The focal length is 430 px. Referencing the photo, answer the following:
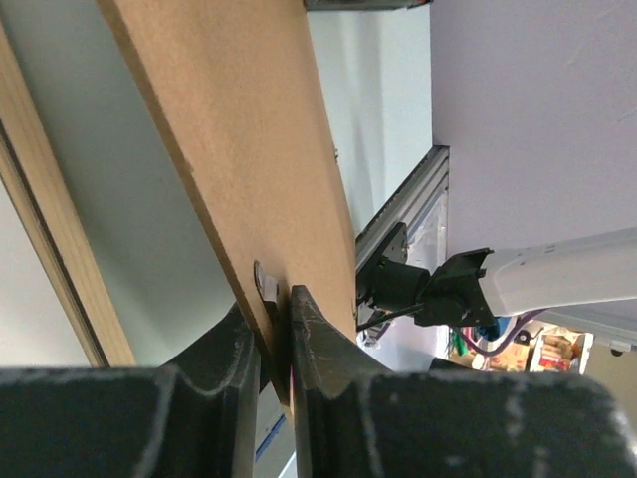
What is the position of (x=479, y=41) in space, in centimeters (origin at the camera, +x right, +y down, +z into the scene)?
(23.1, -28.6, 63.8)

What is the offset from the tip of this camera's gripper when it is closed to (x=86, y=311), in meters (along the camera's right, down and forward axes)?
(-0.107, 0.019, 0.065)

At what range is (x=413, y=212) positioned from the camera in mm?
656

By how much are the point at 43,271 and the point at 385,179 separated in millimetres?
426

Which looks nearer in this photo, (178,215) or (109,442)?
(109,442)

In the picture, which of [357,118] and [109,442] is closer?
[109,442]

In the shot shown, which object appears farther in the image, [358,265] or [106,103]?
[358,265]

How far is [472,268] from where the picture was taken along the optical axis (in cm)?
47.5

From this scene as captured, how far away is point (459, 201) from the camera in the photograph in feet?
2.636

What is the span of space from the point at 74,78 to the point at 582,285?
0.432m

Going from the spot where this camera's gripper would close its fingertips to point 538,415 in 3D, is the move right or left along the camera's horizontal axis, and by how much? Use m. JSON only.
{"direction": "right", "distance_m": 0.031}

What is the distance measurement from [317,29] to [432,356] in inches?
29.42

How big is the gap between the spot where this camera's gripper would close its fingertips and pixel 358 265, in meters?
0.377

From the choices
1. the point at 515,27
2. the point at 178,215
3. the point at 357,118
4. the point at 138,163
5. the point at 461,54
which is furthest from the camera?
the point at 461,54

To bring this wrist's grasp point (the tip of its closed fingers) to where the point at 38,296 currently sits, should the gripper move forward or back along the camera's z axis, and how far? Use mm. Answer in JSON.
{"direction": "forward", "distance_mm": 54}

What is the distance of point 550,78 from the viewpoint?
62.2 centimetres

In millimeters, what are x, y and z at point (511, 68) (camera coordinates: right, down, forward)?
(276, -246, 639)

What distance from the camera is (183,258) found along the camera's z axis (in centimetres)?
28.6

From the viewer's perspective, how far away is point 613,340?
0.768m

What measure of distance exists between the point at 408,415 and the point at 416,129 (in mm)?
623

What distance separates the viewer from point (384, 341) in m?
0.657

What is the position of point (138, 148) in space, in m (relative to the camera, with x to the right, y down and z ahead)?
(-0.105, -0.053, 0.241)

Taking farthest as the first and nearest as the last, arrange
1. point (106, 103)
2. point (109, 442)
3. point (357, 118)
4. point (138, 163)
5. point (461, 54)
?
point (461, 54), point (357, 118), point (138, 163), point (106, 103), point (109, 442)

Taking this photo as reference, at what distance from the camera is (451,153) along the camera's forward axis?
0.758 metres

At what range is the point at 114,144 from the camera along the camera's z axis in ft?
0.747

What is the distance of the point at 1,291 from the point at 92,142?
0.086m

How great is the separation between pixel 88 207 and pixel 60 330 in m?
0.067
